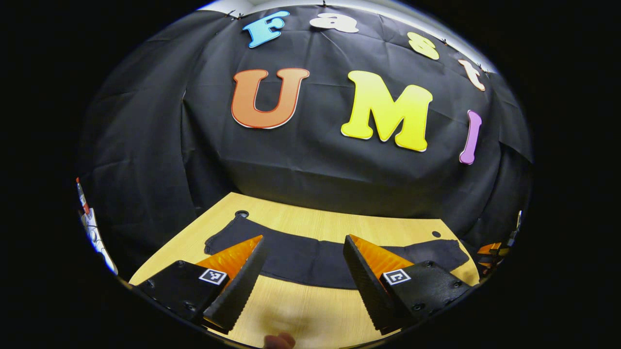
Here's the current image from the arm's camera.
[request] From where this photo was taken, how far away is pixel (207, 157)? A rough figure will do.
[reply] approximately 625 millimeters
[request] Find the distance between pixel (229, 213) and pixel (348, 185). A rough figure will do.
[reply] approximately 461 millimeters
[request] What depth would a depth sensor at the camera report for pixel (229, 213)? A rough figure will do.
[reply] approximately 503 millimeters
[request] In this picture, how far from the camera is pixel (277, 159)? A rough figure will do.
[reply] approximately 567 millimeters
[request] Checking: how far is pixel (271, 287) from my camera right now? A rough figure will do.
[reply] approximately 260 millimeters
[request] how far away is pixel (348, 185) from the camera in this shot
A rough figure will do.
[reply] approximately 571 millimeters
[request] Depth to pixel (359, 207), please. A rough figure will do.
[reply] approximately 615 millimeters
[request] Pixel (253, 194) is how far from the camera? A rough figure will do.
[reply] approximately 646 millimeters
